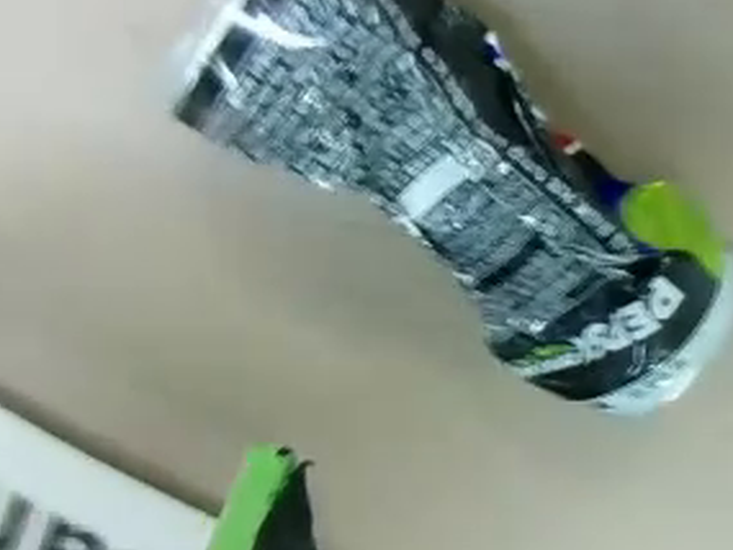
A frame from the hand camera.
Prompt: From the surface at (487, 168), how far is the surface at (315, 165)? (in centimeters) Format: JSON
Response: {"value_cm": 3.4}

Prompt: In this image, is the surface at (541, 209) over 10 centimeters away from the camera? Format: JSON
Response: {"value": true}

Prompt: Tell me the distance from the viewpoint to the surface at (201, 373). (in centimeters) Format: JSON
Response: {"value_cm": 25.9}

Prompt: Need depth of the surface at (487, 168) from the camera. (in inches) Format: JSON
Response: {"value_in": 7.2}

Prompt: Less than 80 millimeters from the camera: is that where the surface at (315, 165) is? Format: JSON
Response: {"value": false}

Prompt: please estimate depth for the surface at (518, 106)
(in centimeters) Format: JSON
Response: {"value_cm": 18.9}

